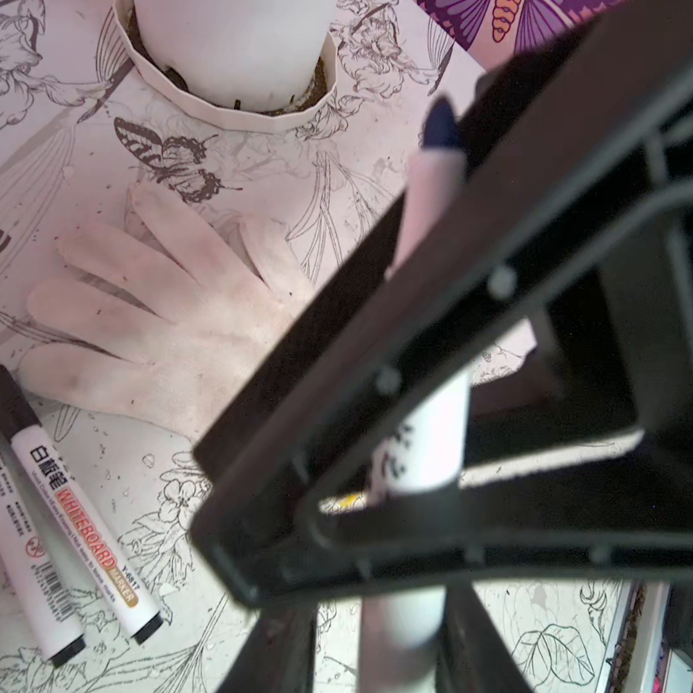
The forward offset of the white knit glove located at (x=190, y=350) from the gripper's fingertips along the approach axis is 15.4cm.
Measured sideways from the fingers, the position of the white knit glove located at (x=190, y=350) is 10.7cm left.
